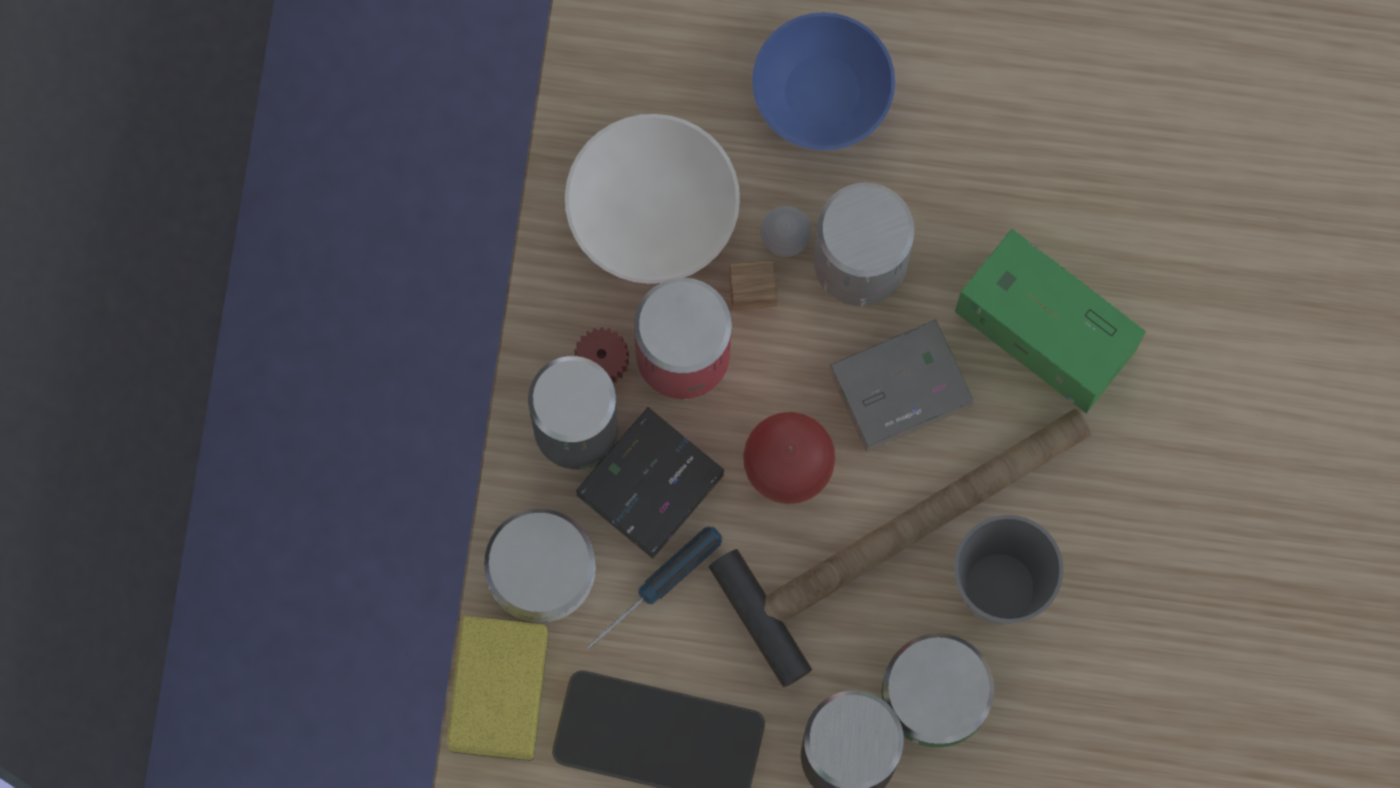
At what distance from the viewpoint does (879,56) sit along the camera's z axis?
322.5 cm

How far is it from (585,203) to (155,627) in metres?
0.989

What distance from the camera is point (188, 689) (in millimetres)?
4100

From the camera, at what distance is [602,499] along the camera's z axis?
10.341 feet

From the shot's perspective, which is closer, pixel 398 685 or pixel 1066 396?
pixel 1066 396

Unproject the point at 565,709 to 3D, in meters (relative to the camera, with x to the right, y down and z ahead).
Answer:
(-0.103, 0.243, 3.138)

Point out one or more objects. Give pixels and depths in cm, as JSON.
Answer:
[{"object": "ball", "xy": [785, 231], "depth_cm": 318.2}]

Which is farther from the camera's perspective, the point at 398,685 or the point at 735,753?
the point at 398,685

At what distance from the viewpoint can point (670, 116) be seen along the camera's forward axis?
10.524 feet

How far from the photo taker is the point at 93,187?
3.352 metres

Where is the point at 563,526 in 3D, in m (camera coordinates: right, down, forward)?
(-0.105, 0.102, 3.139)

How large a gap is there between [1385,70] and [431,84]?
1.279 m

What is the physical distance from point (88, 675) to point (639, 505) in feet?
2.389

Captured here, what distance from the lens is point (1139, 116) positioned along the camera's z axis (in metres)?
3.241

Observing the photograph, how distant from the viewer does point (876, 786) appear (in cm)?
304.9

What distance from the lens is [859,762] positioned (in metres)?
3.028

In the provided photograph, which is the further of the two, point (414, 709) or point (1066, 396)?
point (414, 709)

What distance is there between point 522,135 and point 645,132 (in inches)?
39.68
